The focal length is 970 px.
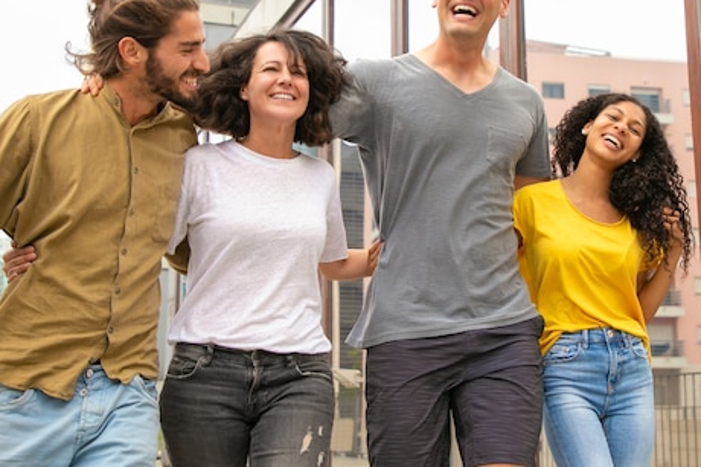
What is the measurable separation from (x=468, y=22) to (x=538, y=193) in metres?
0.58

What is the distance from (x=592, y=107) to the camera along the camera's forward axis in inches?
133

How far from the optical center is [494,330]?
2.71 metres

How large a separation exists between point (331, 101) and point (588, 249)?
0.88 m

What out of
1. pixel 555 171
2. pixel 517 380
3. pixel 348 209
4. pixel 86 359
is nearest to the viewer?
pixel 86 359

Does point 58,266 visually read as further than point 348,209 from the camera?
No

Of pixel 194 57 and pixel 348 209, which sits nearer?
pixel 194 57

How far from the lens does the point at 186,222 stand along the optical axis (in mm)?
2611

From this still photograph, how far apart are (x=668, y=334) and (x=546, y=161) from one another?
159 cm

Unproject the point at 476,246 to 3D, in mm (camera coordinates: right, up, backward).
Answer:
(355, -36, -2768)

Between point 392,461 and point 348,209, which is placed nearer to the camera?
point 392,461

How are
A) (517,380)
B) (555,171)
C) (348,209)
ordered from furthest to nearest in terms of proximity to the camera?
(348,209), (555,171), (517,380)

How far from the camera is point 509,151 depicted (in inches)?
114

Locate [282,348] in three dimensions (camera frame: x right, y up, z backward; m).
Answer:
(-0.17, -0.29, -2.50)

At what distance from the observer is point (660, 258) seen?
304cm

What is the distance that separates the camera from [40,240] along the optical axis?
231 centimetres

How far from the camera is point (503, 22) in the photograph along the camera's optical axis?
5.82 m

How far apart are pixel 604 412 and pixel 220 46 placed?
1.55m

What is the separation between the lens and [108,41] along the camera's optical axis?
2.54 meters

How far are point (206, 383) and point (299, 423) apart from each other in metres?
0.26

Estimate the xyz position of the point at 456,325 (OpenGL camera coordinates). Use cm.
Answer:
(29, -26, -272)

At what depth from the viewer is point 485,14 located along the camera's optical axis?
2955mm

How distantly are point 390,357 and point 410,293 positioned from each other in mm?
191
